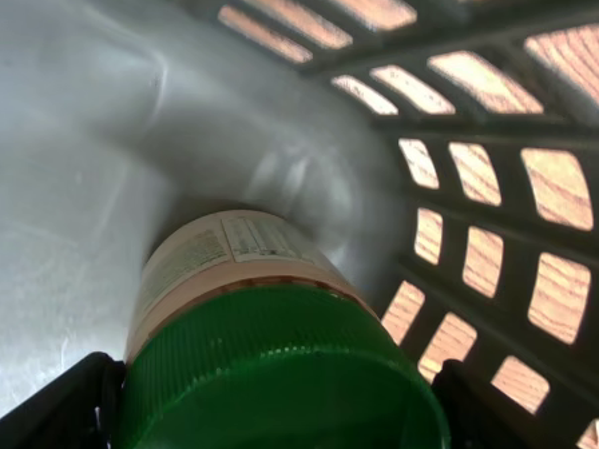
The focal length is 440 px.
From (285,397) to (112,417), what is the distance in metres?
0.036

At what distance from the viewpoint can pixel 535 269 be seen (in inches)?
4.26

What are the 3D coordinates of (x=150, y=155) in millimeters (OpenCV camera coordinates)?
(-47, -22, 133)

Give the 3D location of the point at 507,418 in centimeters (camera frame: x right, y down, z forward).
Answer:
(3.2, 3.0, 6.9)

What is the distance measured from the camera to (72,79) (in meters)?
0.120

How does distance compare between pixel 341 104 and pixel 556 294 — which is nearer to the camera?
pixel 556 294

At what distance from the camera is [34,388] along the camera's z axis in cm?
14.7

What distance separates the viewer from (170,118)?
0.131 metres

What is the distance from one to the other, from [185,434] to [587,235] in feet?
0.290

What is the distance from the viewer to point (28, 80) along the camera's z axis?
117 millimetres

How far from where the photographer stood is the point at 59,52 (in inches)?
4.61

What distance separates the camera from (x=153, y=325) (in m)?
0.089

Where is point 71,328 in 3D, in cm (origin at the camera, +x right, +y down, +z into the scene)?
(-7.8, 3.6, 14.4)

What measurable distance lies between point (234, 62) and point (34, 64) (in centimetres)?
5.6

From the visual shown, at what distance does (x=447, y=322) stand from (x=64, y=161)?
0.416 ft

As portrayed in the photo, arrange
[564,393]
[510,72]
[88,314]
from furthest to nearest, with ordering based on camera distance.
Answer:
[88,314], [564,393], [510,72]

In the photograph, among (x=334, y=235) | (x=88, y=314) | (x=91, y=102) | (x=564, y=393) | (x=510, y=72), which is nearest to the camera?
(x=510, y=72)

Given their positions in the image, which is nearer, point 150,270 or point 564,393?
point 564,393

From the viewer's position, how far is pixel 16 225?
128 millimetres

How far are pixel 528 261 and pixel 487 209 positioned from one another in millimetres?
17

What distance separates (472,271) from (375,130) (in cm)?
5.3

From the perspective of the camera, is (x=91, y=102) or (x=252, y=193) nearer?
(x=91, y=102)

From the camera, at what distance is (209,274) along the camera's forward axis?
0.317 feet
